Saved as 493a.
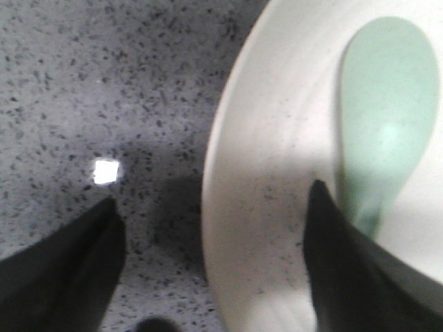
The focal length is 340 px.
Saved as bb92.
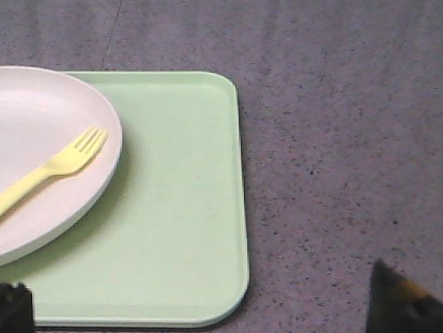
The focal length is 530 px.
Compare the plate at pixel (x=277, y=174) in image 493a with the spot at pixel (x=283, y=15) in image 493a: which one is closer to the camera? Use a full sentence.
Of the plate at pixel (x=277, y=174) in image 493a and the spot at pixel (x=283, y=15) in image 493a, the one in front from the camera's view is the spot at pixel (x=283, y=15) in image 493a.
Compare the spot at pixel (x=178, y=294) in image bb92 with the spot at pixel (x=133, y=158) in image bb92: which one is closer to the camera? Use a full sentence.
Between the spot at pixel (x=178, y=294) in image bb92 and the spot at pixel (x=133, y=158) in image bb92, the one that comes first in depth is the spot at pixel (x=178, y=294) in image bb92.
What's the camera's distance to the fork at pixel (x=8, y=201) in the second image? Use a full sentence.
The fork at pixel (x=8, y=201) in the second image has a depth from the camera of 0.363m.
